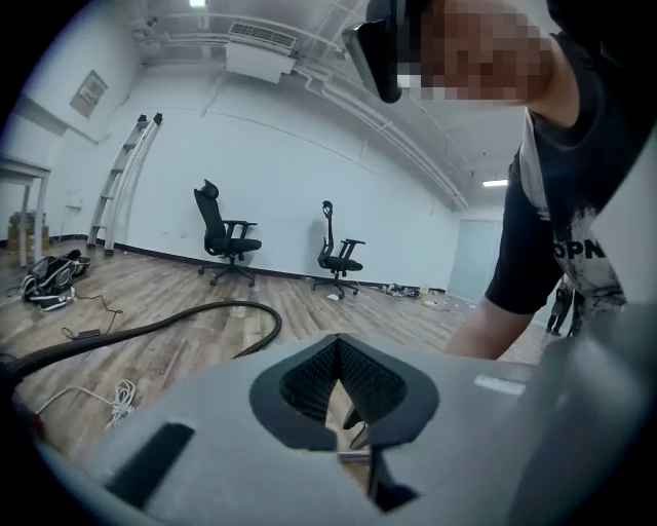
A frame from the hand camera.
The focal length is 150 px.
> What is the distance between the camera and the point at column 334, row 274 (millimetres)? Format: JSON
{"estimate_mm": 2472}
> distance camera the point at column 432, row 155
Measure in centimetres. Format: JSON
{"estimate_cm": 267.9}
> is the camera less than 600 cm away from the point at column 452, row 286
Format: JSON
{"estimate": true}
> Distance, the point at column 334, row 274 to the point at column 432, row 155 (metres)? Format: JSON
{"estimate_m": 3.320}
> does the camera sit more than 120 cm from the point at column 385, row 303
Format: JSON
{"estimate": true}
